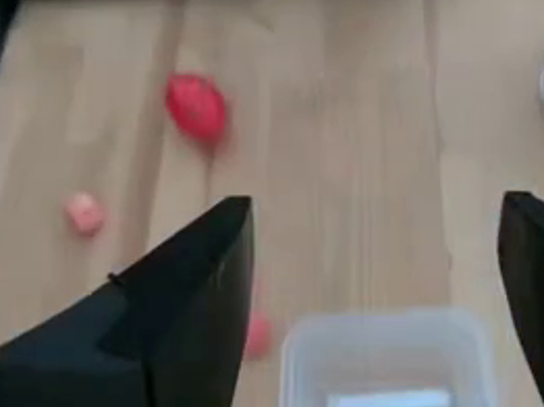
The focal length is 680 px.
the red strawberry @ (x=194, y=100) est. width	1.9 in
